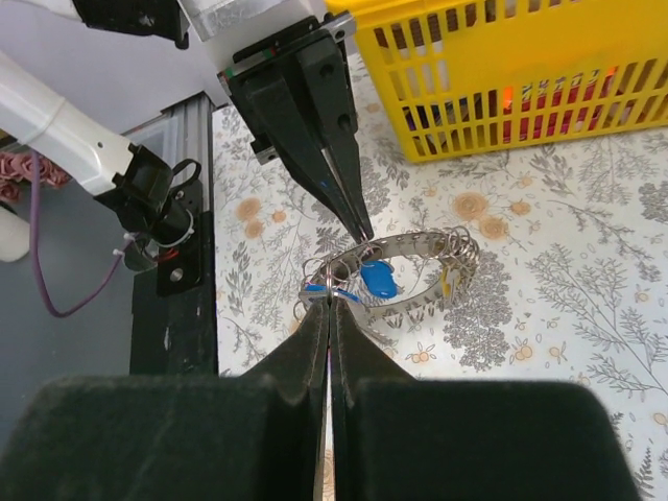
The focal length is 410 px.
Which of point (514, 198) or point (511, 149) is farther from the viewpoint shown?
point (511, 149)

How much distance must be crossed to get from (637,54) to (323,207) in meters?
0.362

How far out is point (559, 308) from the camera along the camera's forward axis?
1.296 feet

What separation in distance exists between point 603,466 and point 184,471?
30 millimetres

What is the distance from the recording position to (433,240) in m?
0.285

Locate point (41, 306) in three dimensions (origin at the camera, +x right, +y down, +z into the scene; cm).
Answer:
(-45.6, 8.0, 63.1)

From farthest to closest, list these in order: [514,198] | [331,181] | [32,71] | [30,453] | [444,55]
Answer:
1. [32,71]
2. [514,198]
3. [444,55]
4. [331,181]
5. [30,453]

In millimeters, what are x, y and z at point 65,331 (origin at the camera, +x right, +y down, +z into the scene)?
(-390, 111, 588)

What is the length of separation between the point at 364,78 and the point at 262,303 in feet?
1.303

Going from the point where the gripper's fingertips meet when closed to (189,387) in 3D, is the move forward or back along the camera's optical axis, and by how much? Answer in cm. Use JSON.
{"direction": "back", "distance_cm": 11.6}

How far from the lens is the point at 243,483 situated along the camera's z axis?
0.030m

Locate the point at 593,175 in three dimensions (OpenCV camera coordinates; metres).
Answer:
(0.288, -0.088, 0.452)

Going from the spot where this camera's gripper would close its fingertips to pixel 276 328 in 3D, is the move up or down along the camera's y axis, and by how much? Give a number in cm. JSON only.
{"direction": "down", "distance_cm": 6.7}

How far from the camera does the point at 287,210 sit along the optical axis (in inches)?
22.31

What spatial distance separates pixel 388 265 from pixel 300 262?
9.46 inches

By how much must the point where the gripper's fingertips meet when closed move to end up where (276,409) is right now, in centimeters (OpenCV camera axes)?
(-0.4, -0.4, -10.9)

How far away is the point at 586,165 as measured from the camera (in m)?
0.461

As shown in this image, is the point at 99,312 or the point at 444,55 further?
the point at 99,312

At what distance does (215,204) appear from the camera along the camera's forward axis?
0.619m

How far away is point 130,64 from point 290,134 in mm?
635

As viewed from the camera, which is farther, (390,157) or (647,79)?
(390,157)

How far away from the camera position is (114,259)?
628mm

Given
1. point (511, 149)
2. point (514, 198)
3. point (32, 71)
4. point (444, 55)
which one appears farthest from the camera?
point (32, 71)

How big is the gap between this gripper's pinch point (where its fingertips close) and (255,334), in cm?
35.7

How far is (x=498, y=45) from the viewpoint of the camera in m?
0.364

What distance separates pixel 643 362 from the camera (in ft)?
1.154

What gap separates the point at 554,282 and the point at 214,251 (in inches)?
16.86
